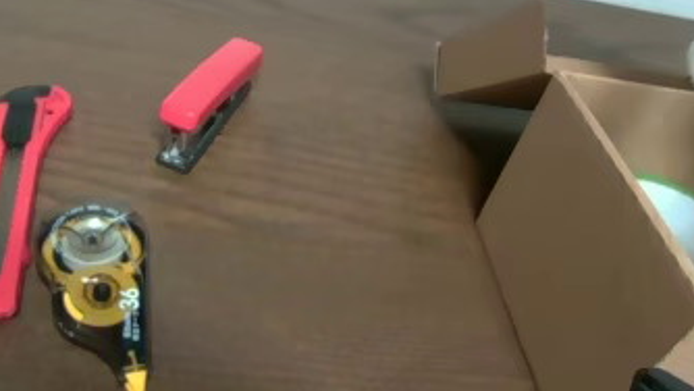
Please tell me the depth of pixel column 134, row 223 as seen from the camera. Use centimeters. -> 30.6 centimeters or so.
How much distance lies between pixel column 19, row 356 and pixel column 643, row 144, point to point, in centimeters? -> approx 31.5 centimeters
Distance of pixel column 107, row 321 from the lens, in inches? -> Maybe 10.1 inches.
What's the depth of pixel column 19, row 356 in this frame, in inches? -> Roughly 9.8 inches from the viewpoint.
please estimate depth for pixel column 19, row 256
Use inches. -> 10.6 inches from the camera.
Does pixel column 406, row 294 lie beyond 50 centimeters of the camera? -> No
